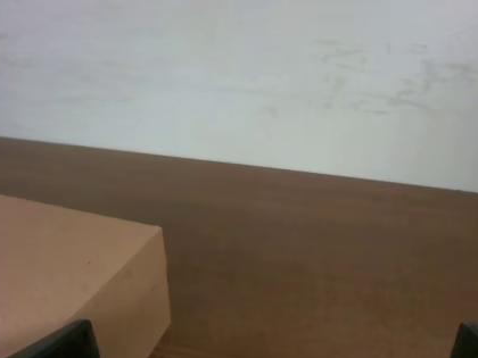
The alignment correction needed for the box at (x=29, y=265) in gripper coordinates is 5.9 in to the left and 2.1 in down.
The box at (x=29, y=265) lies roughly 7.7 in from the fingertips.
